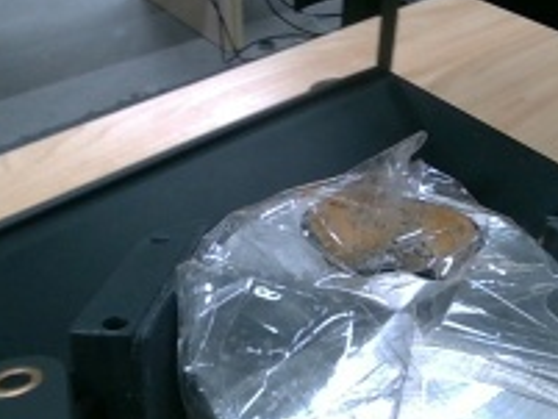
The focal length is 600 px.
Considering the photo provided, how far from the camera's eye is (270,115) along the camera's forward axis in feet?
1.406

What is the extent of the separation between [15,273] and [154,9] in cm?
218.9

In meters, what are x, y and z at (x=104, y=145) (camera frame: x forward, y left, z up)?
(0.434, 0.122, 0.045)

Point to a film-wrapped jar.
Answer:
[398,353]

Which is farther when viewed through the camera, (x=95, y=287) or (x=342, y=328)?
(x=95, y=287)

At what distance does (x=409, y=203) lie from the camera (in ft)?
0.335

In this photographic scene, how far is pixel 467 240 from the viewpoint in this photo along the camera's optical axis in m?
0.092

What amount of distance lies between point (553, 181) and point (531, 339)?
0.339 metres

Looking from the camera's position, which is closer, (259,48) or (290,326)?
(290,326)

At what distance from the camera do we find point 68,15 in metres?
2.285

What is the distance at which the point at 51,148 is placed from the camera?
1.416 ft

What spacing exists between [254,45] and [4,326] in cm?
170.1

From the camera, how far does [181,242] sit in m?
0.096

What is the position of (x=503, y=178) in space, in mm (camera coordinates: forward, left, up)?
(385, -147, 20)

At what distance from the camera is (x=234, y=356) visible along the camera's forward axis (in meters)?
0.077

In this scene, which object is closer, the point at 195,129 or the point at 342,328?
the point at 342,328

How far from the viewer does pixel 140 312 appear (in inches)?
3.03

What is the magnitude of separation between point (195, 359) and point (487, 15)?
613 millimetres
